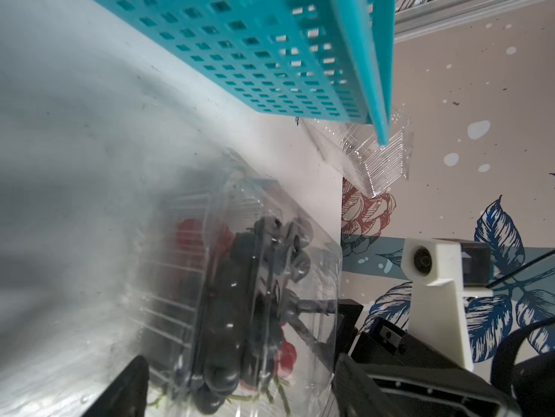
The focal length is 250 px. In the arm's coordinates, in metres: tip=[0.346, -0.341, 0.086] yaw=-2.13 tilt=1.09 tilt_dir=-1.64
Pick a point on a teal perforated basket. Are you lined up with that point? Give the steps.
Teal perforated basket: at (300, 57)
Where the gripper would land if lowered straight down: (125, 325)
Error right in the picture ≈ 0.033 m
Error up in the picture ≈ 0.117 m
Picture right, in the arm's axes = (cos(yaw), sin(yaw)) = (cos(-2.13), sin(-2.13)) = (-0.531, -0.848)
Picture up, in the arm's axes = (-sin(yaw), cos(yaw)) = (0.848, -0.531)
Move = error right × picture right + error up × picture up = 0.033 × (-0.531, -0.848) + 0.117 × (0.848, -0.531) = (0.082, -0.090) m
New position = tip + move = (0.346, -0.341) + (0.082, -0.090) = (0.428, -0.431) m
Length of the move = √(0.082² + (-0.090)²) = 0.122 m
Lined up (within 0.02 m)? 0.122 ≥ 0.02, so no
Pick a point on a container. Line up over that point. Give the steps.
Container: at (371, 163)
Where the gripper would land if lowered straight down: (125, 325)
Error right in the picture ≈ 0.251 m
Error up in the picture ≈ 0.105 m
Picture right, in the arm's axes = (cos(yaw), sin(yaw)) = (cos(-2.13), sin(-2.13)) = (-0.531, -0.848)
Picture up, in the arm's axes = (-sin(yaw), cos(yaw)) = (0.848, -0.531)
Move = error right × picture right + error up × picture up = 0.251 × (-0.531, -0.848) + 0.105 × (0.848, -0.531) = (-0.044, -0.269) m
New position = tip + move = (0.346, -0.341) + (-0.044, -0.269) = (0.302, -0.610) m
Length of the move = √((-0.044)² + (-0.269)²) = 0.273 m
Lined up to begin with (within 0.02 m)? 0.273 ≥ 0.02, so no
